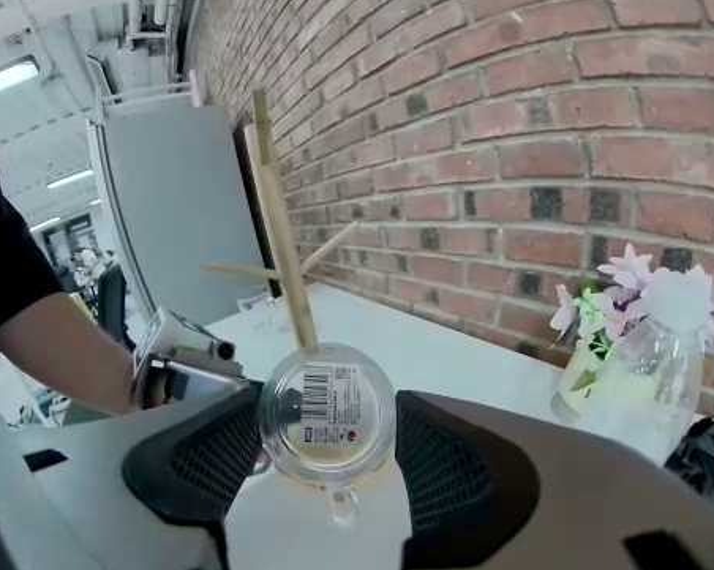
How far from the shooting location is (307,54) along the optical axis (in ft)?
1.455

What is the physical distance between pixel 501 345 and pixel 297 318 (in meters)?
0.371

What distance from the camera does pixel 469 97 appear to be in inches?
10.99

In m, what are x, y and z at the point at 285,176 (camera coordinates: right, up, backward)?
(-0.240, 0.373, -0.740)

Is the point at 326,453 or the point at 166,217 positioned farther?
the point at 166,217

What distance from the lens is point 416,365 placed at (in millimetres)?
384

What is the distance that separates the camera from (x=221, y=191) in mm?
825

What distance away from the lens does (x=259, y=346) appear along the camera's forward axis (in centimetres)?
48.9

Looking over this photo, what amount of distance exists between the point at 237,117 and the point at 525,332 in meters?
1.276

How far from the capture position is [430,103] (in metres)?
0.324

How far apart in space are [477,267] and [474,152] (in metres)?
0.183

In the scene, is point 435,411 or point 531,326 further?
point 531,326

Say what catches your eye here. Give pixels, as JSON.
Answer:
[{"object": "ceiling strip light", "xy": [19, 73]}]

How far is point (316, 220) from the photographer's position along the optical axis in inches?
27.40

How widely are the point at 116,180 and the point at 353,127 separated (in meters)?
0.835

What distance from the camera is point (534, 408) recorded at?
0.260 meters

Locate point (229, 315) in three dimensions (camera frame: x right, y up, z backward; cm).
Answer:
(-55.1, -13.6, -94.8)

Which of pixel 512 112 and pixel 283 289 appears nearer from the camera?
pixel 283 289
